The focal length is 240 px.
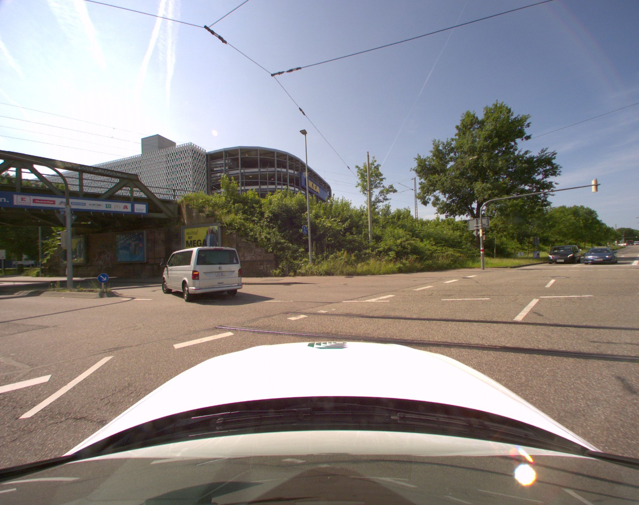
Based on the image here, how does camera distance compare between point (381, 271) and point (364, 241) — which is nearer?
point (381, 271)

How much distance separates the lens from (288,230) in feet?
65.6

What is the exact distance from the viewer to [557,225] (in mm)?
44245

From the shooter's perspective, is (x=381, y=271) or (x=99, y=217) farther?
(x=99, y=217)

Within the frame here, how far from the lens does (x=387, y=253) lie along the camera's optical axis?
1858 cm

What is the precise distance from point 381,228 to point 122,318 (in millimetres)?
21976

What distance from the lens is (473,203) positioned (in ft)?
112

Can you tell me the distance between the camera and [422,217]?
3919 cm

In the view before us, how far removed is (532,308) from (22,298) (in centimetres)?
1999

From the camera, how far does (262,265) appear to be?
57.1ft

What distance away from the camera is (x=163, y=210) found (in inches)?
812

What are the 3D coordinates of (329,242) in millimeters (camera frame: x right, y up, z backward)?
(479, 638, -18725)

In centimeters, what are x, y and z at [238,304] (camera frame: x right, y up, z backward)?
(-277, -173, -777)

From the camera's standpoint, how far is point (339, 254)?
1724 cm

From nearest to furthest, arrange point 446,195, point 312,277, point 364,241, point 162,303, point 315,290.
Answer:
1. point 162,303
2. point 315,290
3. point 312,277
4. point 364,241
5. point 446,195

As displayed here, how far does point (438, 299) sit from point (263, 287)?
27.5 ft

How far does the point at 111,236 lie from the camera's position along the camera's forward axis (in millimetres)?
22867

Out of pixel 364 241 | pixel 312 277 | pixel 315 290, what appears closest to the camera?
pixel 315 290

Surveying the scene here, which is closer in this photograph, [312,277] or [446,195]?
[312,277]

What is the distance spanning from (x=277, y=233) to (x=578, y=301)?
16410 millimetres

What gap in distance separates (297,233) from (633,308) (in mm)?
17552

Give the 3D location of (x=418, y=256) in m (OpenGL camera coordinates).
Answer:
(7.47, -0.44, -18.97)

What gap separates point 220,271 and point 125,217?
16.6m
